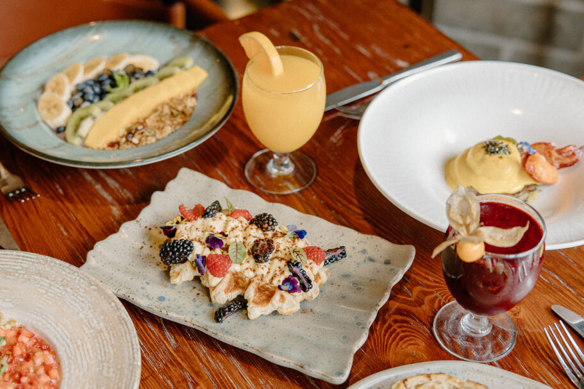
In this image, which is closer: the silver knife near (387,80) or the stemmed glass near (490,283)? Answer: I'd say the stemmed glass.
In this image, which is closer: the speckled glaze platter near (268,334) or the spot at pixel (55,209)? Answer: I'd say the speckled glaze platter near (268,334).
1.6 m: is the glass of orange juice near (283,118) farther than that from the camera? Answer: no
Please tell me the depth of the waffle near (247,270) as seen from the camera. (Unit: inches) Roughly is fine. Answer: I'd estimate 27 in.
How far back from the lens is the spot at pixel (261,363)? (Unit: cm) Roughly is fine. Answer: About 68 cm from the camera.
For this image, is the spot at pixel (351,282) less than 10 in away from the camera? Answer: no
